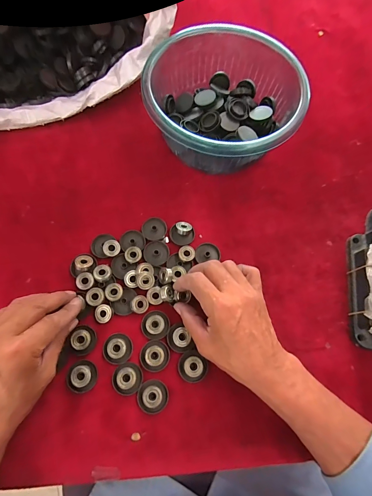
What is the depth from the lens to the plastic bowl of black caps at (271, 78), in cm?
40.6
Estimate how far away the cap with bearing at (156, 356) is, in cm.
31.9
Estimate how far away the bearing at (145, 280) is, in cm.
34.4
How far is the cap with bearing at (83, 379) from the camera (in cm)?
30.9
